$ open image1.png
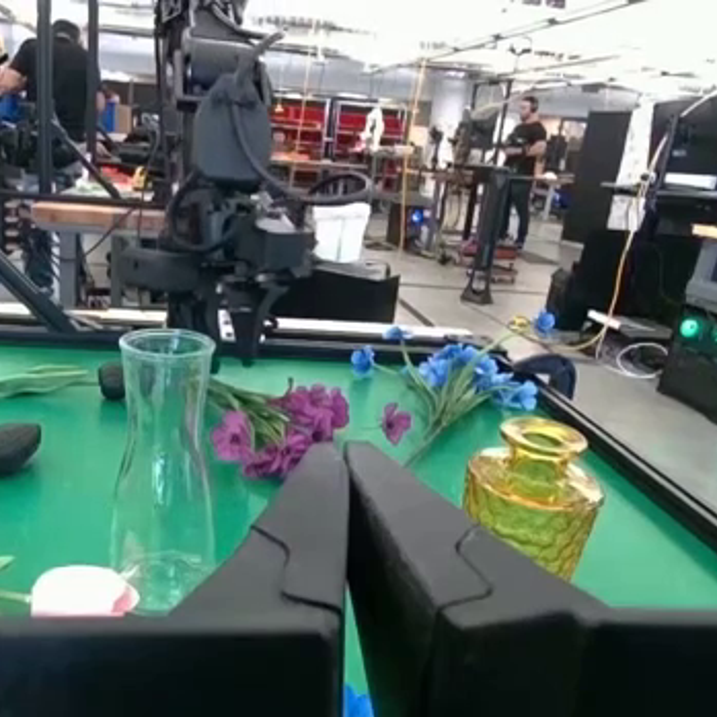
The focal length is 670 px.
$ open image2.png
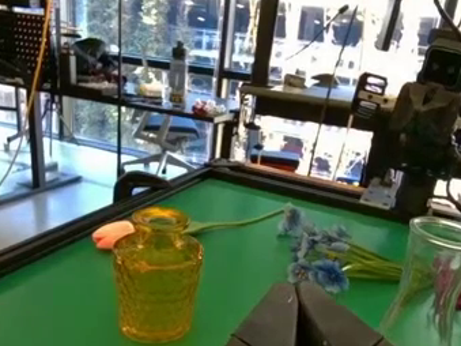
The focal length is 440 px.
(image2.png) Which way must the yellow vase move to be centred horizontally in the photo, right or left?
Right
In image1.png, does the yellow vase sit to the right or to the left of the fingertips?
Right
